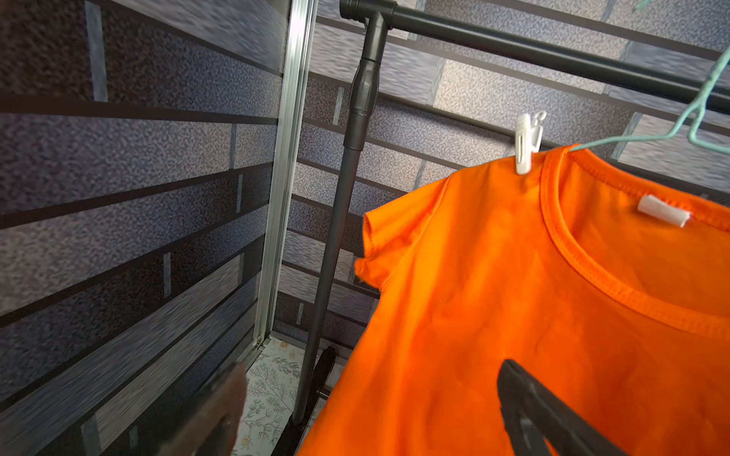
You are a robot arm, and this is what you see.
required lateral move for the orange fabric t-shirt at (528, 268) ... right
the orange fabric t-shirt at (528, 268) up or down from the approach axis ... down
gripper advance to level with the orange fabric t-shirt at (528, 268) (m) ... 0.140
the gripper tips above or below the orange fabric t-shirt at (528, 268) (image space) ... below
